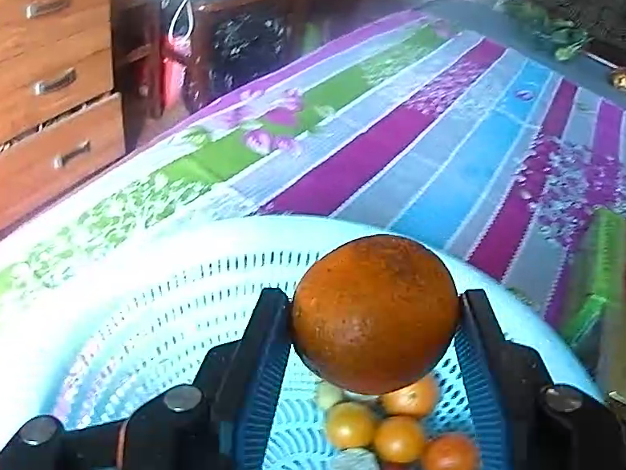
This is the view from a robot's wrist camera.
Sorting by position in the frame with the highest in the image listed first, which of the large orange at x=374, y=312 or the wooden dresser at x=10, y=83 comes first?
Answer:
the wooden dresser
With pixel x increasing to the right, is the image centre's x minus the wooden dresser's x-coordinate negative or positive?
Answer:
positive
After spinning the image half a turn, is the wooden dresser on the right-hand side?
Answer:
yes
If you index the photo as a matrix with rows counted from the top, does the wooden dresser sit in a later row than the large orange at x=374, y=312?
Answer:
no
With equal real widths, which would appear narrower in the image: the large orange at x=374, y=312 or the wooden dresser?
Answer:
the wooden dresser
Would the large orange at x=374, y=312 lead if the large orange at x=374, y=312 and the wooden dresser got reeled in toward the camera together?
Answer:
yes
